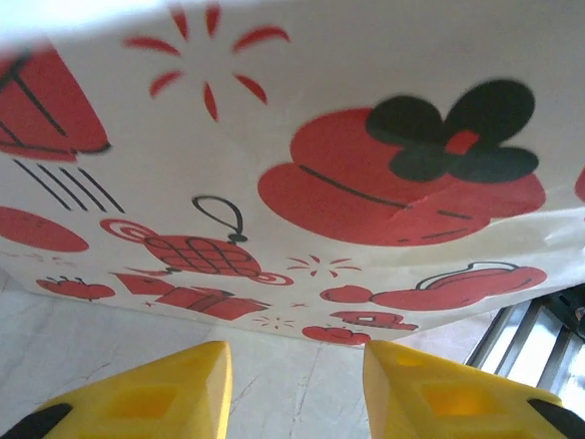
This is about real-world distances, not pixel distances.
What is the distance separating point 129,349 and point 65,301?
4.5 cm

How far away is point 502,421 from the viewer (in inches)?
2.29

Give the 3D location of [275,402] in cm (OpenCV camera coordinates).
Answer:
(-0.9, 10.5, 22.5)

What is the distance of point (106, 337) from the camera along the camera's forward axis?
8.49 inches

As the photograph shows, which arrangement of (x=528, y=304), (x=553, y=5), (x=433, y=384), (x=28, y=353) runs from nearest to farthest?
(x=553, y=5) → (x=433, y=384) → (x=28, y=353) → (x=528, y=304)

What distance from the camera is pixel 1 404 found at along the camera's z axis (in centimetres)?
18.8

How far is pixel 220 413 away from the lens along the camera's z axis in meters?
0.084

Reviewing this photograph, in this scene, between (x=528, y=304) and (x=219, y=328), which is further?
(x=528, y=304)

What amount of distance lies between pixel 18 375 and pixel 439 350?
252 mm

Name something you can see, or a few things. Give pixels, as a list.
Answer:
- paper bag [310, 171]

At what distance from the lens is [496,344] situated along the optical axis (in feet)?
0.958

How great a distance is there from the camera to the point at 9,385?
7.57 inches

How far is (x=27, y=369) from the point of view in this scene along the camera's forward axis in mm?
198

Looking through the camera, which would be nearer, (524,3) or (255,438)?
(524,3)

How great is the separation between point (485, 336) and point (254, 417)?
182 millimetres

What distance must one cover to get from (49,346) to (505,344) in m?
0.302

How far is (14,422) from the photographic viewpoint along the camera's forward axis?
0.186 m

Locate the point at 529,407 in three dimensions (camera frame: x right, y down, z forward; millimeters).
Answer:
(37, 29, 61)
